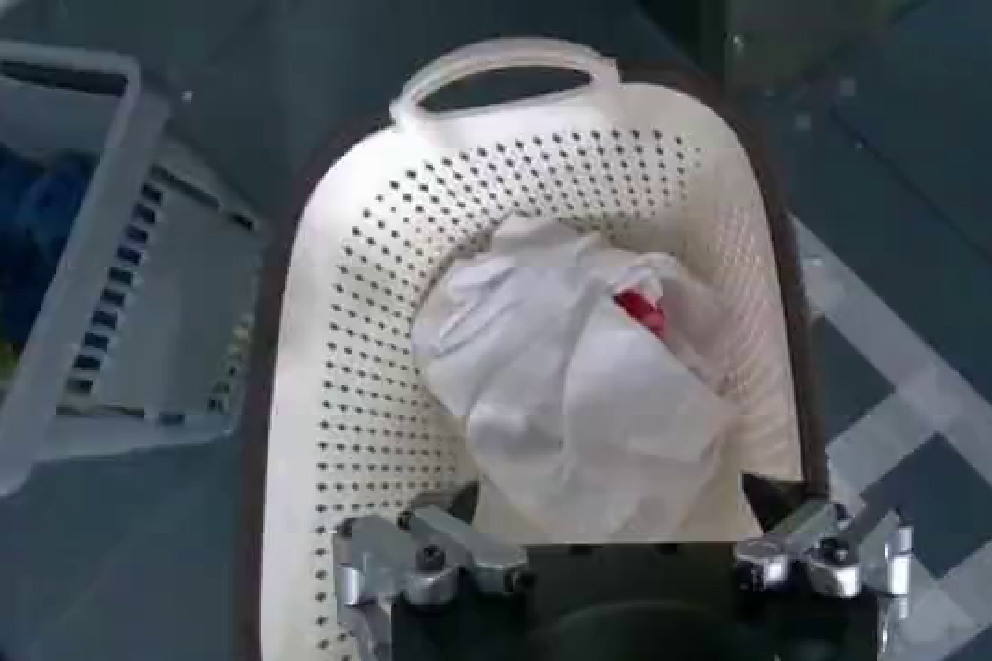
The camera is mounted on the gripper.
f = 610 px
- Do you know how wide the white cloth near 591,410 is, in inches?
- The white cloth near 591,410: about 9.5 in.
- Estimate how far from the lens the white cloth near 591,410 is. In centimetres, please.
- Roughly 42.4 cm.
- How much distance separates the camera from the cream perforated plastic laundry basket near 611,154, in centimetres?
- 39.3 cm.
